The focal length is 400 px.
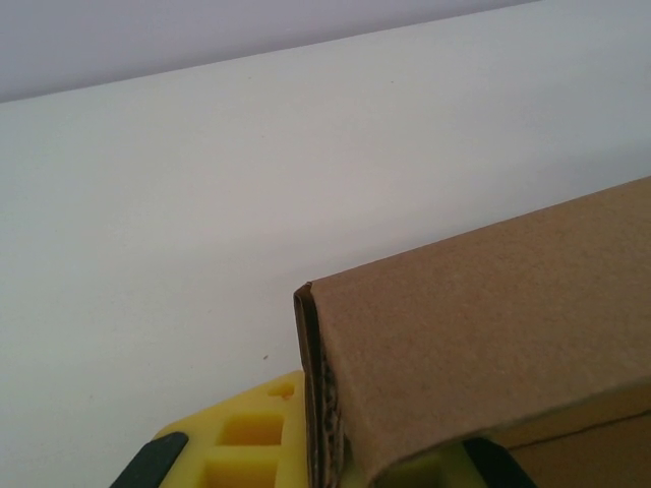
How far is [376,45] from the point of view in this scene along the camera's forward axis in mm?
362

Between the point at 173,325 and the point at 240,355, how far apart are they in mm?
40

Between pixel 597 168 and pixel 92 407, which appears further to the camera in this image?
pixel 597 168

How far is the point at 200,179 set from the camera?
0.876ft

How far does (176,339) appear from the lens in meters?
0.19

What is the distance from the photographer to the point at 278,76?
0.35 metres

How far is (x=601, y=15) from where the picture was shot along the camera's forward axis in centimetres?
33.8

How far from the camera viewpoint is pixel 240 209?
0.790ft

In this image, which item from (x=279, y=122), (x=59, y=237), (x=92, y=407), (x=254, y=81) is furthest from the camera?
(x=254, y=81)

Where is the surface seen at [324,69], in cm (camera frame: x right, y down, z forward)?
(0.3, -15.1, 34.5)

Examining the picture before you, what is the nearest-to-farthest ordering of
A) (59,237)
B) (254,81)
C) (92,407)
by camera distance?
(92,407), (59,237), (254,81)

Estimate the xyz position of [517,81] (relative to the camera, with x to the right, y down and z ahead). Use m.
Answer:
(0.143, -0.119, 0.290)

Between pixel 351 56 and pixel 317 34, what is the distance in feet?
0.20

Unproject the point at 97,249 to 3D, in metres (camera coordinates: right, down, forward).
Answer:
(-0.134, 0.003, 0.236)

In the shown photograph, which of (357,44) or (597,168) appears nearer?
(597,168)

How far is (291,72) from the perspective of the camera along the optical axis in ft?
1.15

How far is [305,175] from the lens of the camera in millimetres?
254

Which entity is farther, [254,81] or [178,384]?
[254,81]

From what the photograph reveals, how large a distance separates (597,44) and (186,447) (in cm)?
39.0

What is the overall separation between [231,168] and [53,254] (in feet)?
0.40

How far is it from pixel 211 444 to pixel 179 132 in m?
0.29

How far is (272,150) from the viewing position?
0.28 m

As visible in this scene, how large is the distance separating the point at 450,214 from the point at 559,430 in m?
0.11
